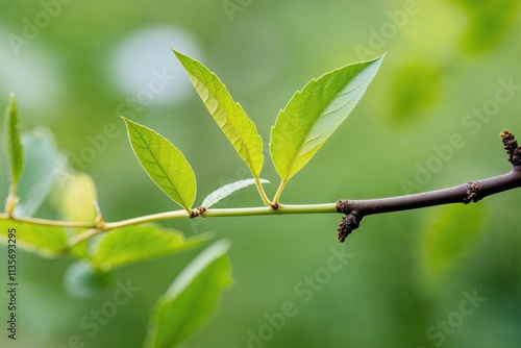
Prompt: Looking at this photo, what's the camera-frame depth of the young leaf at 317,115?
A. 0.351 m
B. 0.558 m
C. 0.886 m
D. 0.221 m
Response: D

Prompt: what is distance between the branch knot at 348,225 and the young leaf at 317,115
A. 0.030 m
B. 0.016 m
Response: A

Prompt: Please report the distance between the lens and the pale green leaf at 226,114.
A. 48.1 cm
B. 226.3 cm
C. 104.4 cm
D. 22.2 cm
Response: D

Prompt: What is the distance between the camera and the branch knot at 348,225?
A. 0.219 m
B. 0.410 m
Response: A

